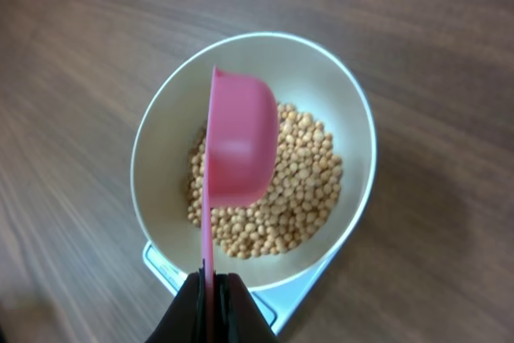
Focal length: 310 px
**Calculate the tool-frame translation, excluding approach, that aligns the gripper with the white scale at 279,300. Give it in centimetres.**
The gripper should go 5.0 centimetres right and 12.2 centimetres down.

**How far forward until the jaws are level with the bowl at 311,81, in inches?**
Still 5.7 inches.

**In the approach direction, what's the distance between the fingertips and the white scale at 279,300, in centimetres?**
11.2 centimetres forward.

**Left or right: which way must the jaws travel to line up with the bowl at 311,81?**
It's right for the bowl at 311,81.

